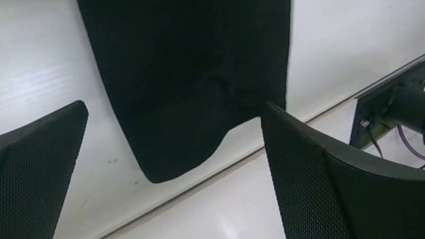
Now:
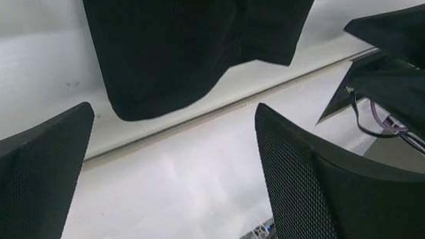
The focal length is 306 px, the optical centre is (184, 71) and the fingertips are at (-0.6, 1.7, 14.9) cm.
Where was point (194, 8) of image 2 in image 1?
[187, 93]
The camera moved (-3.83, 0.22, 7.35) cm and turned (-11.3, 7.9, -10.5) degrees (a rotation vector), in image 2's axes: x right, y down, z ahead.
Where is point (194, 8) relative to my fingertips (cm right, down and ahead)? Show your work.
Same point in image 1: (187, 93)
Lens distortion: small
Corrected for the turn = (187, 93) rotated by (11.3, -7.9, 10.5) degrees = (146, 29)
Parallax in x = 146 - 194 = -48 px
Pixels from centre = 146 - 184 = -38 px
Depth = (focal length * move right - pixels from centre * move ahead) / parallax = (306 * (-3.83) - (-38) * 7.35) / (-48) = (-1171.98 - (-279.3)) / (-48) = -892.68 / (-48) = 18.6 cm
Right of the camera = (x - centre x) * depth / focal length = (194 - 184) * 18.6 / 306 = 0.6 cm
Down from the camera = (y - centre y) * depth / focal length = (8 - 71) * 18.6 / 306 = -3.8 cm
Offset = (right, down, depth) - fingertips = (0.6, -3.8, 18.6) - (-0.6, 1.7, 14.9) = (1.2, -5.5, 3.7) cm
Would closing now pinch that exact spot? no
